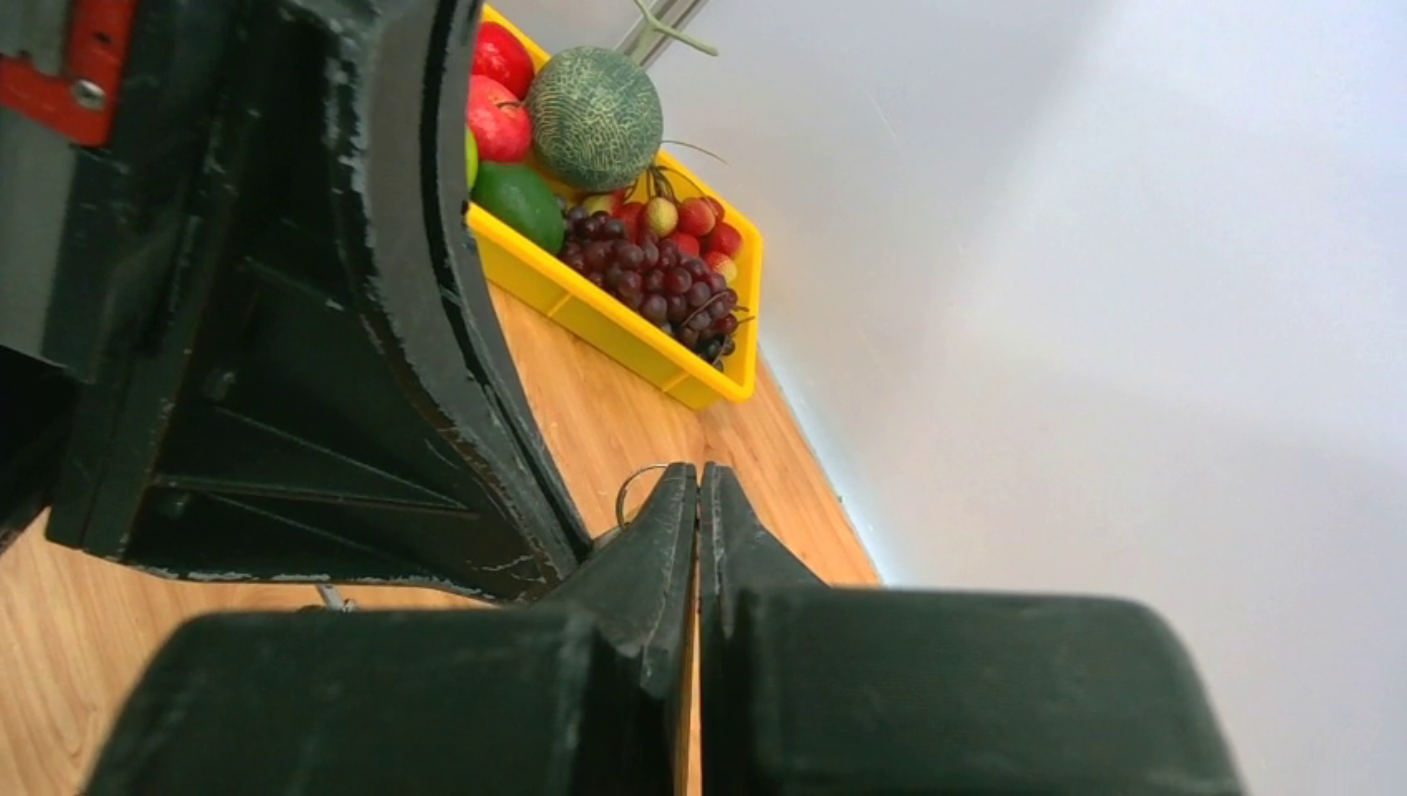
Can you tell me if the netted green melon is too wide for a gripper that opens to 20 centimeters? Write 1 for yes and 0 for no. 0
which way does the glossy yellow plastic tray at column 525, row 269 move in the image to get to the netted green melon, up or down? Up
